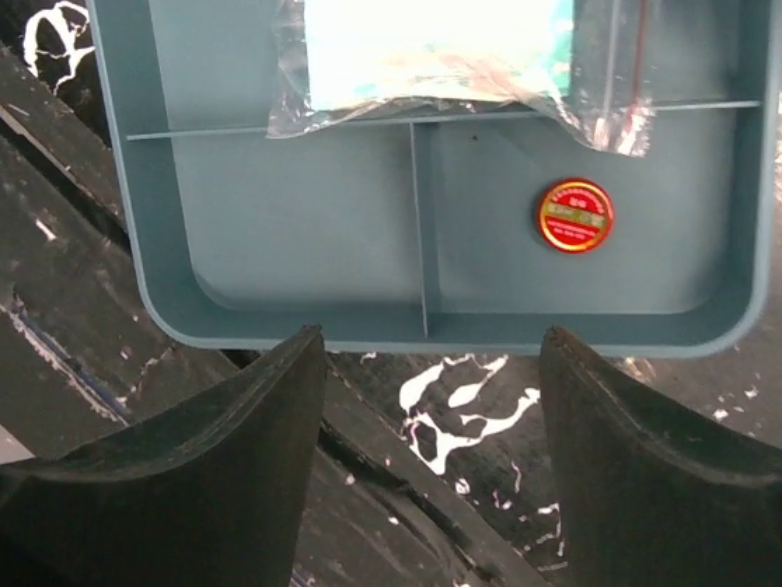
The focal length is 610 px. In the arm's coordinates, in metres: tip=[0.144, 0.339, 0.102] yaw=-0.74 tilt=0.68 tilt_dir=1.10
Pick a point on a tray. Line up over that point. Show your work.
Tray: at (356, 230)
Going straight down, the gripper lands at: (477, 261)
Error right in the picture: about -0.045 m
Error up in the picture: about 0.011 m
Picture right, in the arm's axes = (cos(yaw), sin(yaw)) = (cos(-0.74), sin(-0.74)) = (0.738, -0.674)
Picture up, in the arm's axes = (-sin(yaw), cos(yaw)) = (0.674, 0.738)
Move = error right * picture right + error up * picture up = -0.045 * (0.738, -0.674) + 0.011 * (0.674, 0.738) = (-0.026, 0.038) m
New position = tip + move = (0.144, 0.339) + (-0.026, 0.038) = (0.118, 0.377) m
Length of the move = sqrt((-0.026)^2 + 0.038^2) = 0.046 m
Lined up before the move (within 0.02 m)? 0.046 >= 0.02, so no
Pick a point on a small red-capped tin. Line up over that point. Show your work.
Small red-capped tin: at (575, 212)
Going straight down, the gripper lands at: (477, 261)
Error right in the picture: about 0.035 m
Error up in the picture: about 0.021 m
Picture right, in the arm's axes = (cos(yaw), sin(yaw)) = (cos(-0.74), sin(-0.74)) = (0.738, -0.674)
Picture up, in the arm's axes = (-sin(yaw), cos(yaw)) = (0.674, 0.738)
Move = error right * picture right + error up * picture up = 0.035 * (0.738, -0.674) + 0.021 * (0.674, 0.738) = (0.040, -0.008) m
New position = tip + move = (0.144, 0.339) + (0.040, -0.008) = (0.184, 0.331) m
Length of the move = sqrt(0.040^2 + (-0.008)^2) = 0.041 m
Lined up before the move (within 0.02 m)? 0.041 >= 0.02, so no
